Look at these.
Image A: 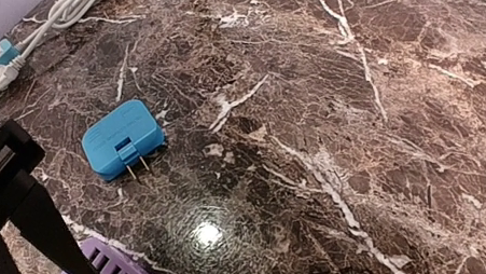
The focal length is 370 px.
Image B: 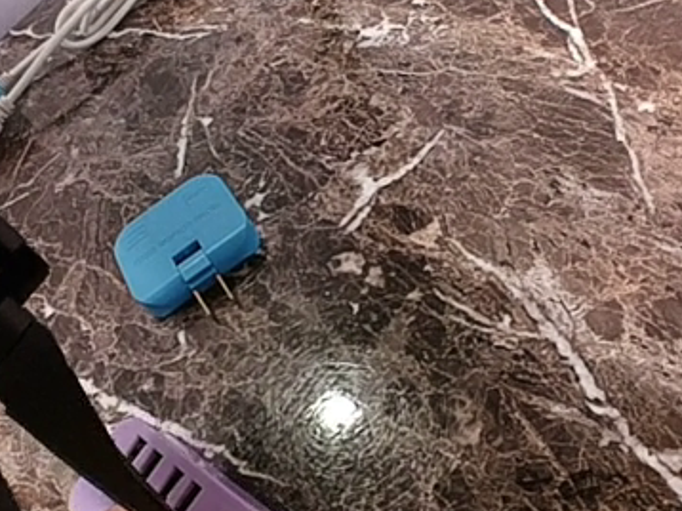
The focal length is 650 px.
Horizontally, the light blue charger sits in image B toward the left.
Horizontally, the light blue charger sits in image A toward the left.
